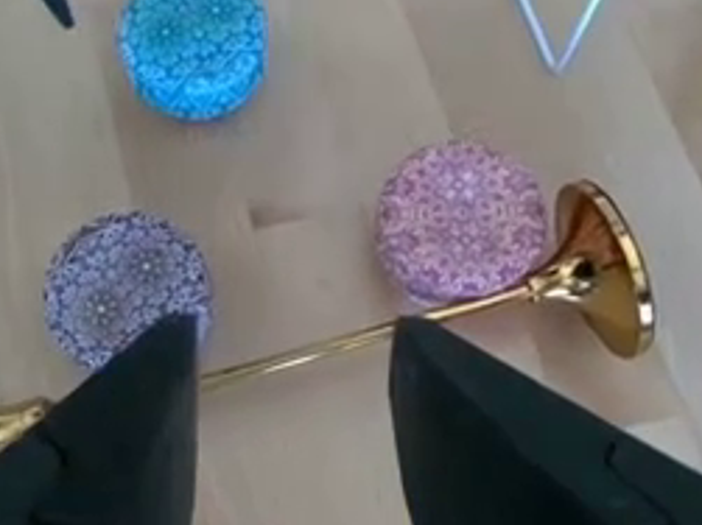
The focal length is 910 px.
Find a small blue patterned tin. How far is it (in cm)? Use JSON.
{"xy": [188, 37], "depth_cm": 37.6}
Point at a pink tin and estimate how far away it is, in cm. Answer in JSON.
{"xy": [465, 222], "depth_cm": 33.9}
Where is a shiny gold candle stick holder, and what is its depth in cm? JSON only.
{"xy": [306, 356], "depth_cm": 35.1}
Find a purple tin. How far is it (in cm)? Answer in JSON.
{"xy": [127, 280], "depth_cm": 33.9}
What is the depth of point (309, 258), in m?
0.38
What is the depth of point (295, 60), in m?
0.41
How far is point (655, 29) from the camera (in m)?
0.41
